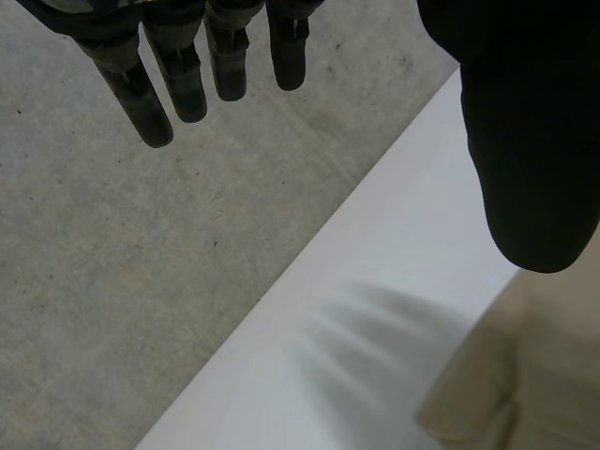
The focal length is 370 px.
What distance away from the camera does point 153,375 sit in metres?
0.479

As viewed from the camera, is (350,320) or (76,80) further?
(76,80)

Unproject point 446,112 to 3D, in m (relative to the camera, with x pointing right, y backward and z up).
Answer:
(0.200, -0.503, 0.158)

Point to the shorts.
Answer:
[525,375]

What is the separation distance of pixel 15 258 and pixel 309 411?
0.390m

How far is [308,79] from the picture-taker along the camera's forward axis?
0.546m

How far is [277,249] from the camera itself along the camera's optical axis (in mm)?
532

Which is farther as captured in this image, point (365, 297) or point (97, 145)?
point (97, 145)

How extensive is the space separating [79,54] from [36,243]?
0.236m

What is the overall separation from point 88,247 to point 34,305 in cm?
8.9

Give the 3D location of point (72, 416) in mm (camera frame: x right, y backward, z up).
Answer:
(-282, -450, -233)

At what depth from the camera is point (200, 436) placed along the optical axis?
0.351 meters

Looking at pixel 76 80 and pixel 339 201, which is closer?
pixel 76 80

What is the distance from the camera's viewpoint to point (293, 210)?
54.0 cm

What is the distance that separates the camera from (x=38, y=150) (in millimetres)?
435

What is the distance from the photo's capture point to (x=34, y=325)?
436 millimetres

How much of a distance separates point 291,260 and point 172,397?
0.796 ft

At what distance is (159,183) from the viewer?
0.480 metres
